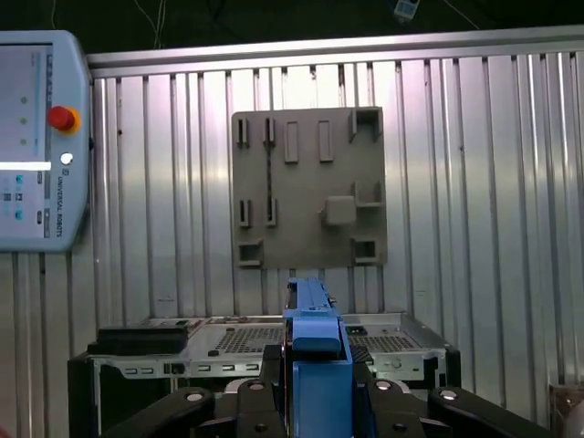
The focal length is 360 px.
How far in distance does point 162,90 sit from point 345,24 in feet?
3.519

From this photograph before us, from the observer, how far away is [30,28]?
4.673ft

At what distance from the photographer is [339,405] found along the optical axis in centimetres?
12.7

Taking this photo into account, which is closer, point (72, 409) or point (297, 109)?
point (72, 409)

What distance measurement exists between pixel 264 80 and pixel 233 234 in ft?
0.729

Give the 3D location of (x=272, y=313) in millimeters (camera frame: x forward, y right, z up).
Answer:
(502, -24, -125)

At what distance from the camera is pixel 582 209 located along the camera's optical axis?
0.491 meters

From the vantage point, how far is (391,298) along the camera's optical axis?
0.497 metres

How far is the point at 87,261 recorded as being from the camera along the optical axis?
51.3 cm

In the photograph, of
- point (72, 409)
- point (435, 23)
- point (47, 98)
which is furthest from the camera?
point (435, 23)

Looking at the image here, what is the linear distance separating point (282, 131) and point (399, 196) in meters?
0.184

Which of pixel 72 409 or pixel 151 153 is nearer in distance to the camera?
pixel 72 409

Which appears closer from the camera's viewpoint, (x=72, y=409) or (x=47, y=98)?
(x=72, y=409)

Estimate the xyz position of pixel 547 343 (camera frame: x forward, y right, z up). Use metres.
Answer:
(0.487, 0.351, -0.164)

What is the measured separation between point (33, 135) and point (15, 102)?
5.2cm

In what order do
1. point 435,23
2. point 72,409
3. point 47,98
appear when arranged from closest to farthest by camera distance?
point 72,409 → point 47,98 → point 435,23

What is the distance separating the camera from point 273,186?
499 millimetres

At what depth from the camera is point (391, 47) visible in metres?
0.507

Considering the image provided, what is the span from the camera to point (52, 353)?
51.2 cm

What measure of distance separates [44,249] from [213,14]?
1223 mm

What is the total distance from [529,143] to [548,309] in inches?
9.03

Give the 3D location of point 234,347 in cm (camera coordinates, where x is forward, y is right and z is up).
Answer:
(36.2, -5.5, -12.4)

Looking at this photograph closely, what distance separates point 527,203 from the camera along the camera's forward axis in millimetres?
494
